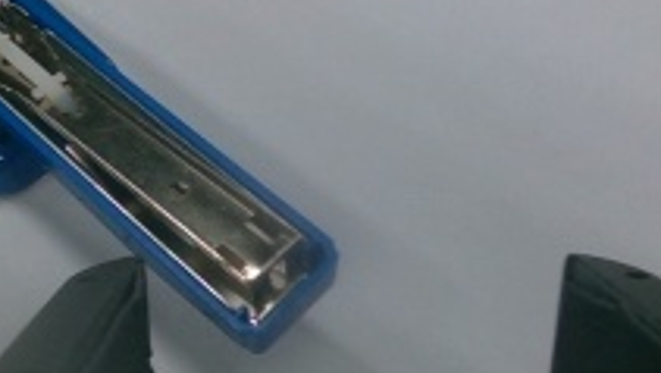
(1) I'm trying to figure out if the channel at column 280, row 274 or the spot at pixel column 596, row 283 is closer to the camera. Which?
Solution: The spot at pixel column 596, row 283.
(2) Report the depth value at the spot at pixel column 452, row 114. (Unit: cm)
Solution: Approx. 18.5 centimetres.
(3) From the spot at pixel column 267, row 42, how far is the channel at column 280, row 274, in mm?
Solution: Approx. 98 millimetres.
